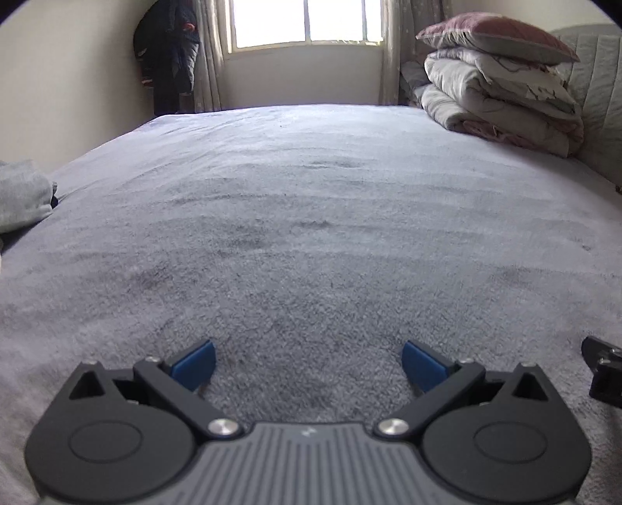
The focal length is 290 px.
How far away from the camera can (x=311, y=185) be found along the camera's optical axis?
33.8cm

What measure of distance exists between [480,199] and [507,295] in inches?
7.24

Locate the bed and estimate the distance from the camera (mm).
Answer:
[311,187], 332 mm

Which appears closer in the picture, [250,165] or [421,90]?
[250,165]

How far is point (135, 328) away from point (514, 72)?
3.228ft

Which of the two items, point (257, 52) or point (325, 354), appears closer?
point (325, 354)

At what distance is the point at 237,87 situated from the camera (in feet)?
6.83

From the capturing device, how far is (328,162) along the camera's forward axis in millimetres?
415

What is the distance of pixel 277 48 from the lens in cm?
187.4

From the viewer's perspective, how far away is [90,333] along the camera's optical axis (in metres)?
0.15

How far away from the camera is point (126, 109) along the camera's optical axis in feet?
5.37

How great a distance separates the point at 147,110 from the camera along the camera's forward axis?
6.085 feet

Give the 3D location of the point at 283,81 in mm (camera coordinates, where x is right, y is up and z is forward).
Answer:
(-216, 1595, 2042)

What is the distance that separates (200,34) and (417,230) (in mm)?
2503

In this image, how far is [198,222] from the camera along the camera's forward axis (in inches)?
10.57

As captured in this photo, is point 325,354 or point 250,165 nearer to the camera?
point 325,354

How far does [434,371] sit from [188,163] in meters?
0.51

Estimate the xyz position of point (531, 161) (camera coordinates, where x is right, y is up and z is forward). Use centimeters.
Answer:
(53.8, 27.2, 51.5)
